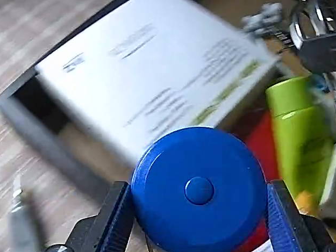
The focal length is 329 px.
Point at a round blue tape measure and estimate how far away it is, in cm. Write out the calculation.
Position in the image: (199, 193)
Edge pixels: (151, 145), (245, 239)
Apparent size = sqrt((245 - 151)**2 + (239 - 145)**2) = 133 px
Physical size ~ 4.6 cm
Depth = focal length * physical size / apparent size = 329 * 4.6 / 133 = 11.4 cm
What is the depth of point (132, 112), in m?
0.186
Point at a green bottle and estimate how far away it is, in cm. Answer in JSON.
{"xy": [298, 125], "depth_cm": 18.9}
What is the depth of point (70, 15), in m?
0.323
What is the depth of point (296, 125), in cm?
18.9
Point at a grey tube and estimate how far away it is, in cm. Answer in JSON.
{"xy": [21, 219], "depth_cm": 19.6}
